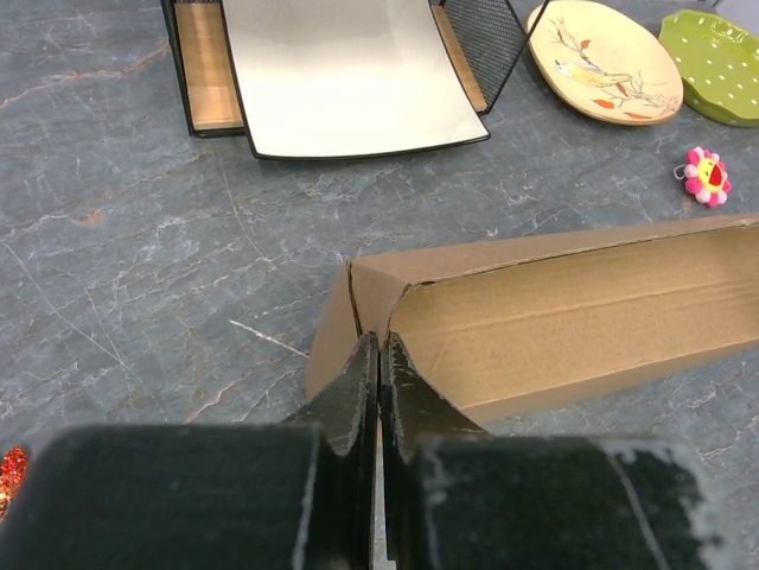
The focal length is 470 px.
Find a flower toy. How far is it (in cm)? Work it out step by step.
Position in the image: (705, 172)
Endpoints: (687, 157), (726, 196)
Span in the image = √((726 - 687)² + (196 - 157)²) = 55 px
True span ≈ 6.3 cm
Depth = focal length × true span / span in the image = 470 × 6.3 / 55 = 53.8 cm
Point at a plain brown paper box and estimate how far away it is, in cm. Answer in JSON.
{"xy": [520, 325], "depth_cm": 18.3}
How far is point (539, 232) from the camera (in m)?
0.441
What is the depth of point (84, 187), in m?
0.364
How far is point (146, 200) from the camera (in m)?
0.370
